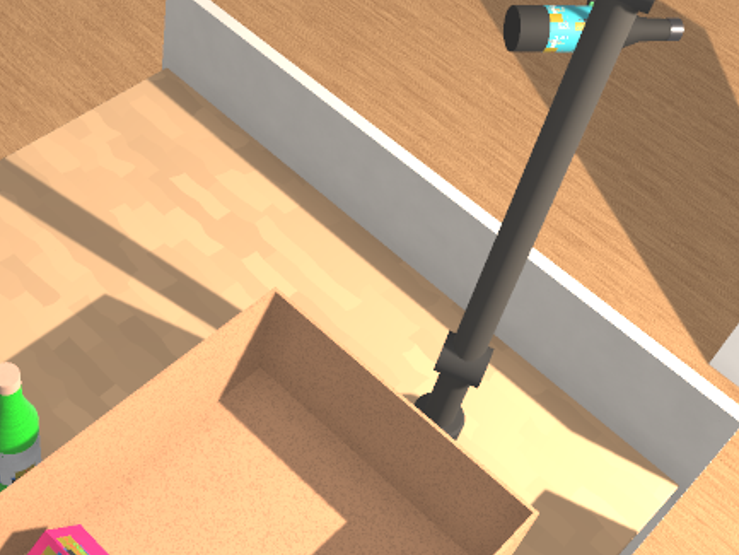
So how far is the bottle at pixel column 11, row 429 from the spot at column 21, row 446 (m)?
Approximately 0.03 m
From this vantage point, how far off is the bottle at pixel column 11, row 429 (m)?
Approximately 1.22 m
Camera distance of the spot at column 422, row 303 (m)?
Approximately 1.64 m
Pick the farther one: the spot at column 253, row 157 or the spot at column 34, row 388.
The spot at column 253, row 157
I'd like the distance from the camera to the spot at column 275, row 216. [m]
Approximately 1.68 m
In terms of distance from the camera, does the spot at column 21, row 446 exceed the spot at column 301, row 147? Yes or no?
No
